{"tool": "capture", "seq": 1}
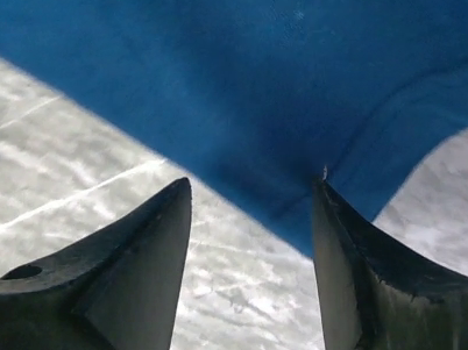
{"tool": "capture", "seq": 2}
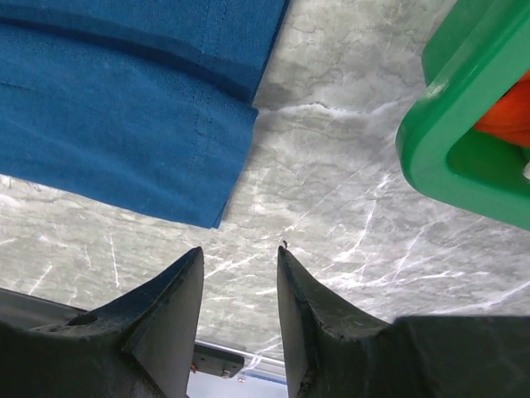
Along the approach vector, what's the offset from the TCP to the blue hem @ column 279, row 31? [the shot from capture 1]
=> approx. 1.1 inches
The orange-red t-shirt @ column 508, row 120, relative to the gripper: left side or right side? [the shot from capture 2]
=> right
